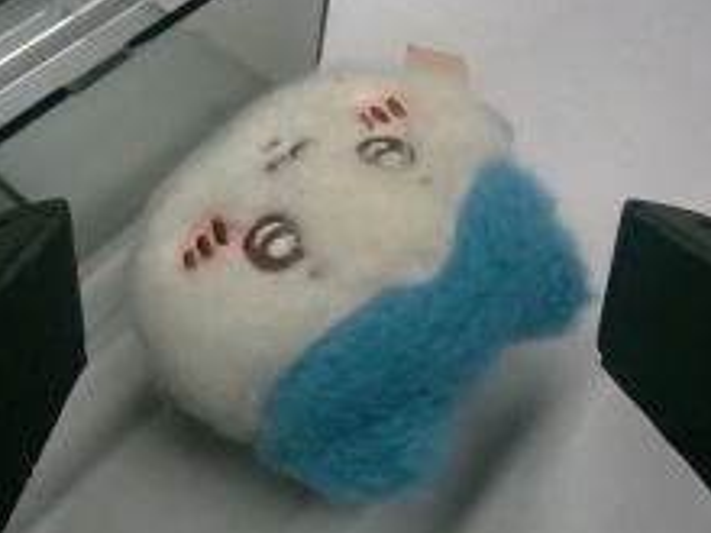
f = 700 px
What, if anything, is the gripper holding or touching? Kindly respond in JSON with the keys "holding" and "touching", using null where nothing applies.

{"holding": null, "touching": null}

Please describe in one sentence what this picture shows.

A fuzzy white and blue plush toy with an embroidered face and pink cheeks lies on a pale surface, framed by the two dark jaws of a gripper.

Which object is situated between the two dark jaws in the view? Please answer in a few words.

A white and blue plush toy

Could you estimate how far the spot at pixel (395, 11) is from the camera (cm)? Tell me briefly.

Somewhere near 16.1 centimeters.

